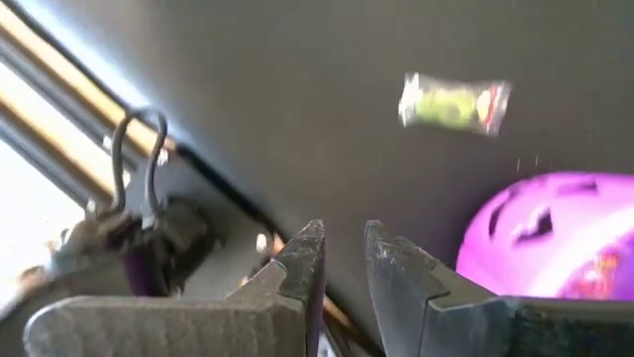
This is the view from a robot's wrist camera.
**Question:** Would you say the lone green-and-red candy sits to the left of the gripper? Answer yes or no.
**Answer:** no

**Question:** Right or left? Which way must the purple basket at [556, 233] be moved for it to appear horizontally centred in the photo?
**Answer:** left

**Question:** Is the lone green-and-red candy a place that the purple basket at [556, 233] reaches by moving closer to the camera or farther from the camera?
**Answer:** farther

